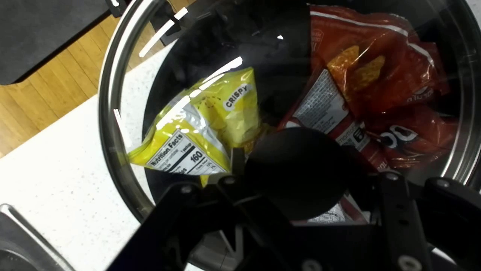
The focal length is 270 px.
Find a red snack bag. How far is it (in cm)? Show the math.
Location: (413, 132)
Edges: (405, 106), (424, 164)
Span in the image = √((424 − 405)² + (164 − 106)²) = 61 px
True span ≈ 5.1 cm
Distance = focal length × true span / span in the image = 270 × 5.1 / 61 = 22.6 cm
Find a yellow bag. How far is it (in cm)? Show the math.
Location: (206, 123)
Edges: (146, 135), (258, 116)
Span in the image = √((258 − 146)² + (135 − 116)²) = 114 px
True span ≈ 8.6 cm
Distance = focal length × true span / span in the image = 270 × 8.6 / 114 = 20.4 cm
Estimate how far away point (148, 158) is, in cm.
21.1
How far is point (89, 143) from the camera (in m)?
0.295
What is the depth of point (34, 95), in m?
1.188
